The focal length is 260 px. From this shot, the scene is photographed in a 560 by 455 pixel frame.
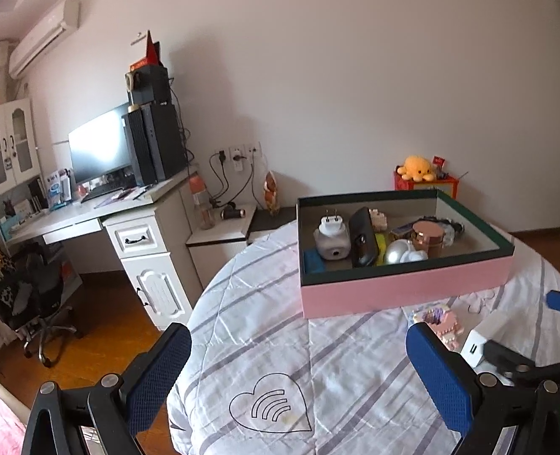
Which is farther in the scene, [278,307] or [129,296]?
[129,296]

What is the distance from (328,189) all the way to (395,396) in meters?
1.310

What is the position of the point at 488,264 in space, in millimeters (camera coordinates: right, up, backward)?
(244, -38, -232)

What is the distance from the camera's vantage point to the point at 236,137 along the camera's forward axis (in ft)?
4.339

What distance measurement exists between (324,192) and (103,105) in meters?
1.510

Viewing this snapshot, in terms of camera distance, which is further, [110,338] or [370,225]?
[110,338]

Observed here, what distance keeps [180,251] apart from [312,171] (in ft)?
2.583

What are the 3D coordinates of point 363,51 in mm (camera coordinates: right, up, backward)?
(419, 943, -1091)

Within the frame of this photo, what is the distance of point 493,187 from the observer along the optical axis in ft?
4.309

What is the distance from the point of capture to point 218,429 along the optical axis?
6.29 inches

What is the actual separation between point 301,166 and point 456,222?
3.510 feet

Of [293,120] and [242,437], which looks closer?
[242,437]

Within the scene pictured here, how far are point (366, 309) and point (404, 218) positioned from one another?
0.259 meters

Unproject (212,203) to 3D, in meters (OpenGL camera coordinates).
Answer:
(-0.382, 0.138, -1.438)

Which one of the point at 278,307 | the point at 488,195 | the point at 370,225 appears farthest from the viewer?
the point at 488,195

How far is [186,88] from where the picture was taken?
1212 mm

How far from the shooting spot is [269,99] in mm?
1232

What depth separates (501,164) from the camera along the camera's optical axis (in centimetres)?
124.2

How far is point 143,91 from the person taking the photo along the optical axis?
97.0 cm

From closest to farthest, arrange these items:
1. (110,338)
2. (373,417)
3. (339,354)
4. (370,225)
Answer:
1. (373,417)
2. (339,354)
3. (370,225)
4. (110,338)

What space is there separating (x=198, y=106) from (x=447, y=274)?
1386mm

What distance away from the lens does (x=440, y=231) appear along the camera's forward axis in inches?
11.38

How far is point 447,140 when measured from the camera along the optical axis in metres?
1.238
